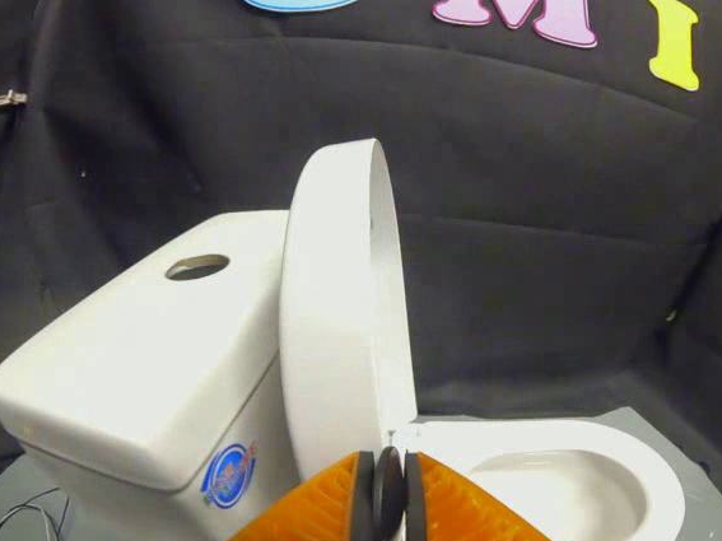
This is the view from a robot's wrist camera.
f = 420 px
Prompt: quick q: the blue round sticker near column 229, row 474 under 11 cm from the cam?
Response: No.

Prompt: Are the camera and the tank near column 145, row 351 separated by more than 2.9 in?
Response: Yes.

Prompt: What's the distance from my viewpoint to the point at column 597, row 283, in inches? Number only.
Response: 34.8

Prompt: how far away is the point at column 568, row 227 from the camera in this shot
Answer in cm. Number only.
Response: 82.3

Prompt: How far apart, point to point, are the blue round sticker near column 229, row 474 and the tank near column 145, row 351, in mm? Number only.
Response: 76

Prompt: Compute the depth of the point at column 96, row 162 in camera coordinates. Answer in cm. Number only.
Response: 79.5

